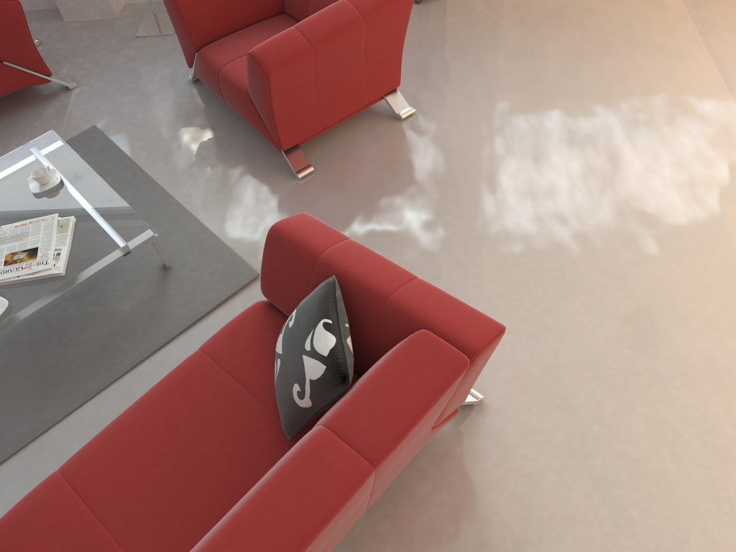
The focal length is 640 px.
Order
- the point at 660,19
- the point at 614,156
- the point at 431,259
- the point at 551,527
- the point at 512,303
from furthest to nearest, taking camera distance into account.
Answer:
the point at 660,19 > the point at 614,156 > the point at 431,259 > the point at 512,303 > the point at 551,527

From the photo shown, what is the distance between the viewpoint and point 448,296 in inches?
78.8

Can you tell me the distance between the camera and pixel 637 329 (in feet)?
8.72

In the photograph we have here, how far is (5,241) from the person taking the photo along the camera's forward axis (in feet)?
9.36

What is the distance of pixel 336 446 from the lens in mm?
1681

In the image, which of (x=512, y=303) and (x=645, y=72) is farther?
(x=645, y=72)

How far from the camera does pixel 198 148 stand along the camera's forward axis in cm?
366

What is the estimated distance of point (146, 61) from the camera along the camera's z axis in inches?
168

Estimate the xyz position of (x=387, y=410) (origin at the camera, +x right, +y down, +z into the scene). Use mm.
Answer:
(52, 365, 1727)

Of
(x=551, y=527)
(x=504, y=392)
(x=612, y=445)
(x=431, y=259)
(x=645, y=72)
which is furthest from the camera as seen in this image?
(x=645, y=72)

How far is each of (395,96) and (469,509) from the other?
2.31 meters

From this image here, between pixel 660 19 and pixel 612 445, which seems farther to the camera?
pixel 660 19

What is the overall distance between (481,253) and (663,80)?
1681 millimetres

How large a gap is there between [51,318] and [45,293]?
0.33 metres

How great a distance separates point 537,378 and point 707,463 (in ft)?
2.16

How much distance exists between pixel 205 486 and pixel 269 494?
49cm

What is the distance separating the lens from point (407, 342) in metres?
1.86

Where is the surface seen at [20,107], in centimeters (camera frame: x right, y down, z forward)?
(-222, -108, 407)

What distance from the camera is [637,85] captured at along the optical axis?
3648 millimetres

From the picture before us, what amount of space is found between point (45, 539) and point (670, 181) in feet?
9.98

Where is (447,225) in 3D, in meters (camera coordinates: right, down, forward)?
(0.39, -0.25, 3.11)

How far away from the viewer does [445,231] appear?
3.09m
